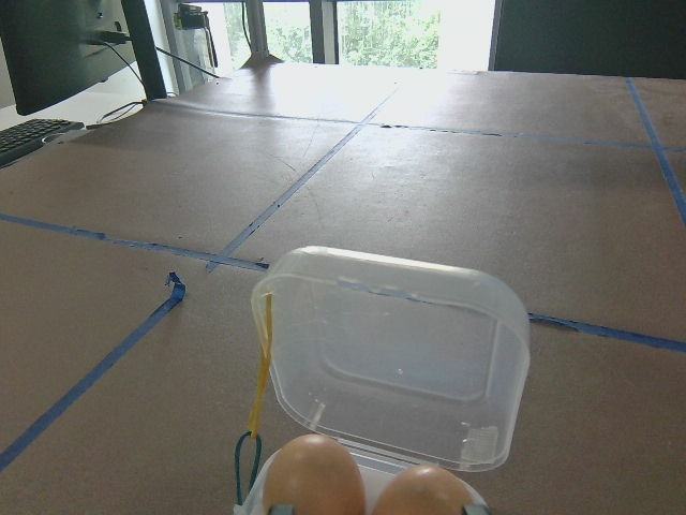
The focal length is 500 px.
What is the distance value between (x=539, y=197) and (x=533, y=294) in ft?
0.585

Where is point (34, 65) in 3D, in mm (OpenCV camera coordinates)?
(-467, -294, 750)

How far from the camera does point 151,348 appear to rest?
13.78 inches

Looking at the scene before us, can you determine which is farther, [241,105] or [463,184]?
[241,105]

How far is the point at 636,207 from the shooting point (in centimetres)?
49.9

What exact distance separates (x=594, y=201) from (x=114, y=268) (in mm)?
473

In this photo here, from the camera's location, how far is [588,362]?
1.053 ft

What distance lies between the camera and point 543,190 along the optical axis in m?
0.540

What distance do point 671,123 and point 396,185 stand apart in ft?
1.452

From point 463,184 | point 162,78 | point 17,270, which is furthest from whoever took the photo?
point 162,78

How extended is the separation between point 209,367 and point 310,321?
0.493 feet

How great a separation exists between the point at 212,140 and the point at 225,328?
0.444m

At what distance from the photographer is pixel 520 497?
0.245 meters

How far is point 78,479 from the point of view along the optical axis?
0.865 ft

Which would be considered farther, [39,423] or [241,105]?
[241,105]

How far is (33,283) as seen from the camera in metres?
0.426

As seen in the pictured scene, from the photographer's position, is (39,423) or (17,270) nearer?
(39,423)

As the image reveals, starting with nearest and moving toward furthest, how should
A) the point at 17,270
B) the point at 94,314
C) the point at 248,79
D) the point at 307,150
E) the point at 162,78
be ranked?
the point at 94,314 → the point at 17,270 → the point at 307,150 → the point at 162,78 → the point at 248,79

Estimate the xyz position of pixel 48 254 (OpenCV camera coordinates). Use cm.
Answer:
(-27.7, -0.5, 46.8)

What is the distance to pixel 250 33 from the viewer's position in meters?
1.175

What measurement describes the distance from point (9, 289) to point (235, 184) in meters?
0.258

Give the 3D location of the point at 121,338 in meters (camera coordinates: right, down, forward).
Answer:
(-0.160, 0.056, 0.361)

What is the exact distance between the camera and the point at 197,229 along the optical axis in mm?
499
